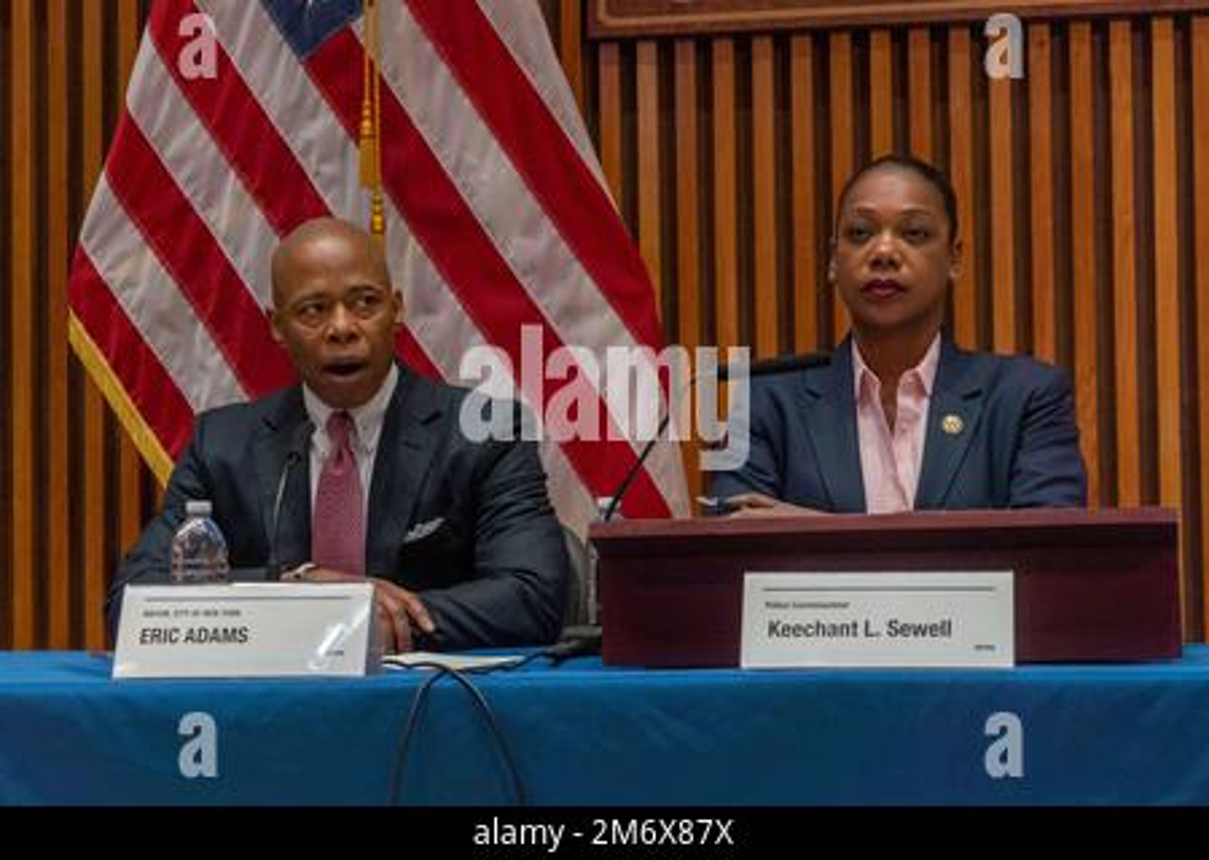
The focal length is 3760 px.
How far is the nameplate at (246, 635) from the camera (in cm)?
444.3
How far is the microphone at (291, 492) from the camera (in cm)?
638.3
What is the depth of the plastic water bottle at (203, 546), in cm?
599.8
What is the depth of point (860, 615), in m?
4.244
